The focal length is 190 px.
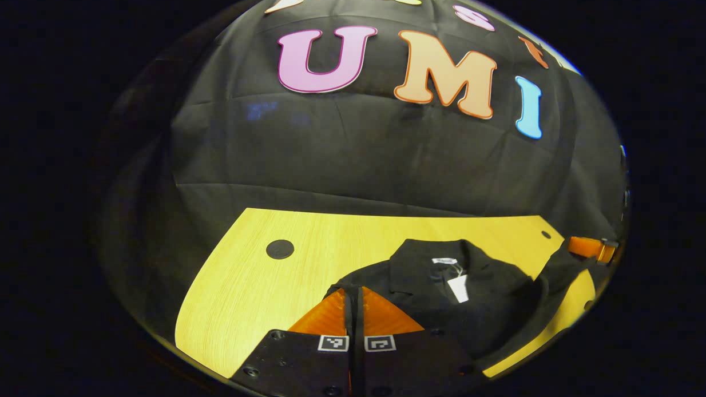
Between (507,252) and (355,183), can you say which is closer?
(507,252)

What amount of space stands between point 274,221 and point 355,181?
10.60 inches

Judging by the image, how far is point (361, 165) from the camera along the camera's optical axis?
504mm

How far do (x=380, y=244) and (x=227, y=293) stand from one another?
11.02 inches

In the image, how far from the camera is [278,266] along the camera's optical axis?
0.815 feet

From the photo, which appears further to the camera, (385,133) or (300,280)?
(385,133)

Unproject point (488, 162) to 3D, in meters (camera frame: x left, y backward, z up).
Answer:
(-0.441, -0.456, 0.136)

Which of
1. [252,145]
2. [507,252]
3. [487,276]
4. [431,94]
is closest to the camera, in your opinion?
[487,276]

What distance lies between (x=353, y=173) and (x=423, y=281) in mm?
378

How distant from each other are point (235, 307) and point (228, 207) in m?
0.513

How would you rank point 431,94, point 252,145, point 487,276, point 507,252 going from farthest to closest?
1. point 252,145
2. point 431,94
3. point 507,252
4. point 487,276

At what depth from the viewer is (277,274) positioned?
23.2 centimetres

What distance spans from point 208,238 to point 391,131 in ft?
2.714

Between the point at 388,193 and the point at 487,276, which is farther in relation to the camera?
the point at 388,193

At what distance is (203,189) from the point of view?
0.497 metres

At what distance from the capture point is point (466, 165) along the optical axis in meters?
0.473

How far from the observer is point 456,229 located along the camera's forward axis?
0.382m

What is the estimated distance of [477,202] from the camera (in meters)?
0.532

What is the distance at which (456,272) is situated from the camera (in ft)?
0.785

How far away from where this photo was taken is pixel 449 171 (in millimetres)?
490

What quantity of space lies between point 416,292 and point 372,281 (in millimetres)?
66

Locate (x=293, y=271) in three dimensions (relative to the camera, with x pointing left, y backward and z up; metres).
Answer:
(0.091, -0.244, -0.125)

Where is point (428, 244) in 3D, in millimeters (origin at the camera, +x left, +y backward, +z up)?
(-139, -302, -96)
